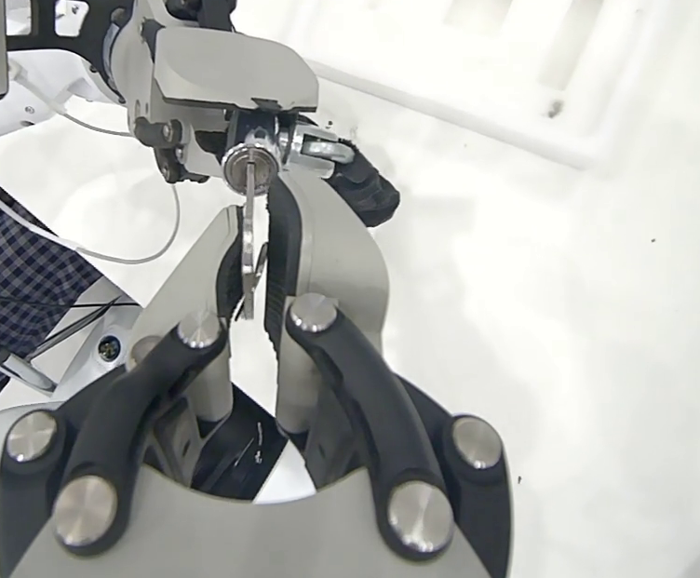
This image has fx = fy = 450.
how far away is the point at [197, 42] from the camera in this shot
The point at [197, 42] sits about 138 mm away.

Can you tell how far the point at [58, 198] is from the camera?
That's 508 mm.

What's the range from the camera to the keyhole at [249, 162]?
Estimated at 131 mm.

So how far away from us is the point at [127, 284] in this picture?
About 506 mm.

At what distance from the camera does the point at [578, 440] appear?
Close to 455 mm.

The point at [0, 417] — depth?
Roughly 389 mm from the viewpoint.

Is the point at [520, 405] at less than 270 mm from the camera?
no

